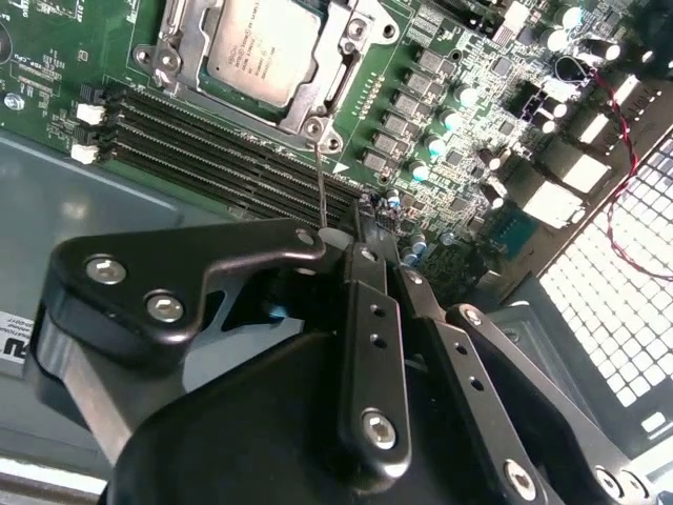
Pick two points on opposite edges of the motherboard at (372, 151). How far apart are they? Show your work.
True size ≈ 26.7 cm
Opposite edges: (62, 151), (610, 151)
Size in pixels = 610 − 62 = 548 px
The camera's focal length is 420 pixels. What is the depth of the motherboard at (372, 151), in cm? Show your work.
Depth = focal length × true size ÷ size in pixels = 420 × 26.7 ÷ 548 = 20.5 cm
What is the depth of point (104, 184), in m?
0.209
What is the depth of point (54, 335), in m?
0.072
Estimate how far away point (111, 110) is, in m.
0.189
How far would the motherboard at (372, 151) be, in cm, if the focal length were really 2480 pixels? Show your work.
Depth = focal length × true size ÷ size in pixels = 2480 × 26.7 ÷ 548 = 120.8 cm
